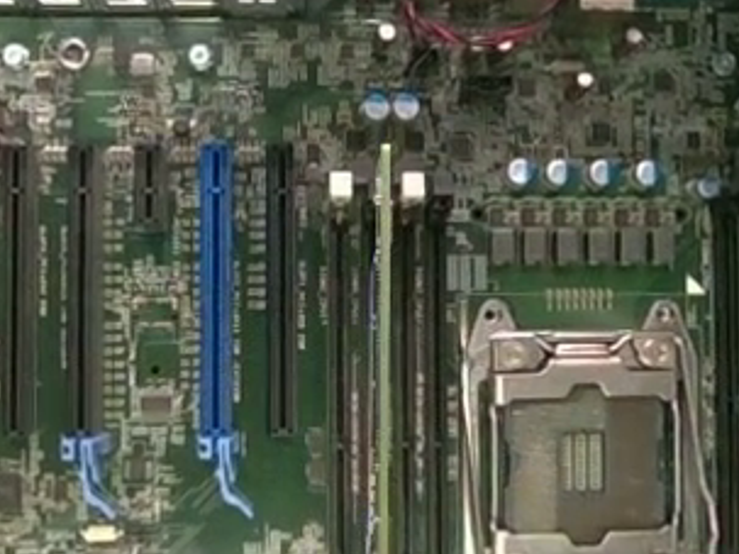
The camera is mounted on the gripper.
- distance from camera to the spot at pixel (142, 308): 302 mm
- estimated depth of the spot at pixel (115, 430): 299 mm
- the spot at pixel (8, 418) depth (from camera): 286 mm
